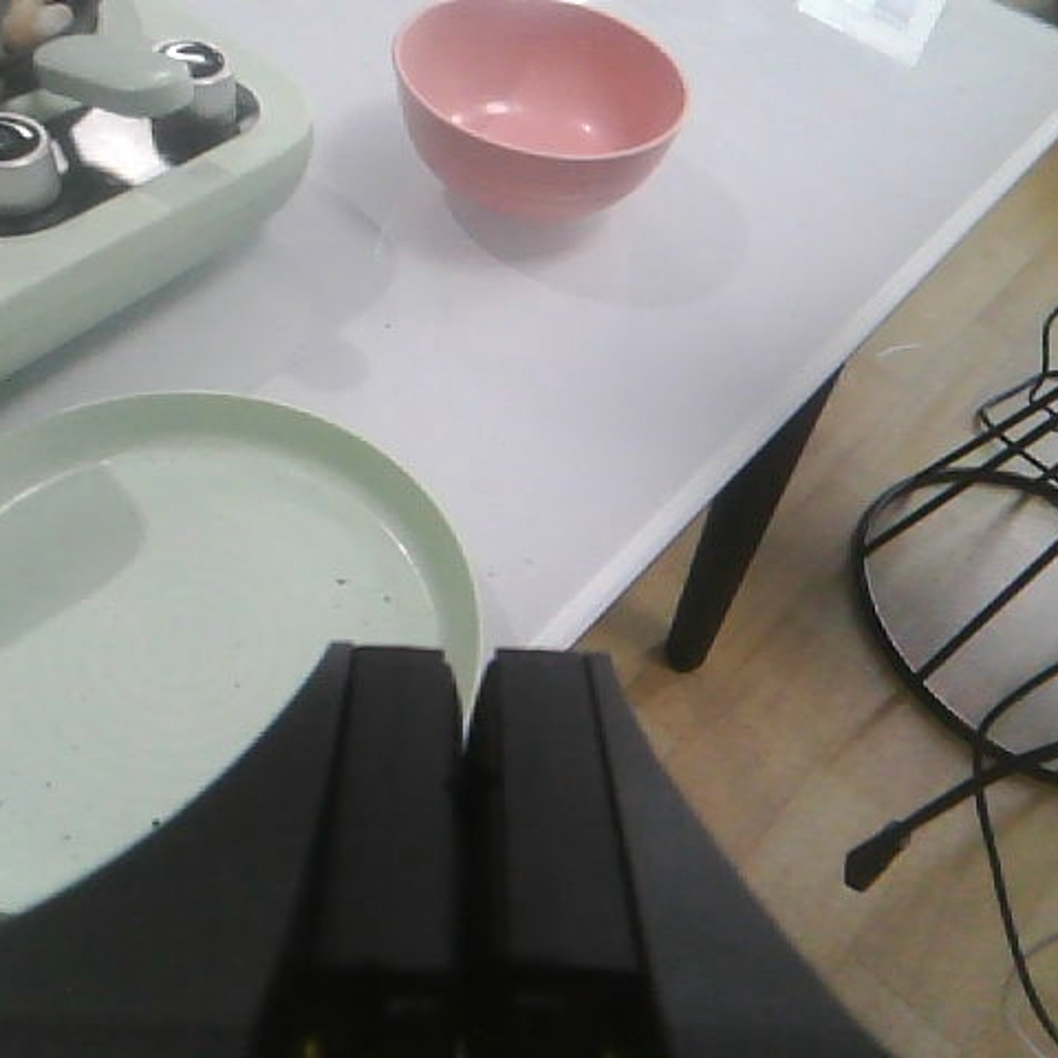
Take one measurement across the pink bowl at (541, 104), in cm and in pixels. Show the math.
True size: about 13.3 cm
Edge pixels: (404, 110), (684, 110)
Apparent size = 684 - 404 = 280 px
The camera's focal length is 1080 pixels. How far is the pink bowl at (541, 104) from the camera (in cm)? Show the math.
Distance = focal length * true size / apparent size = 1080 * 13.3 / 280 = 51.3 cm
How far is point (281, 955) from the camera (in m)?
0.07
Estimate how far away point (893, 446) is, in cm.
163.5
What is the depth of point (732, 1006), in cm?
6.6
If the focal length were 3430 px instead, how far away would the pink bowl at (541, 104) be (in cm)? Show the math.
Distance = focal length * true size / apparent size = 3430 * 13.3 / 280 = 162.9 cm
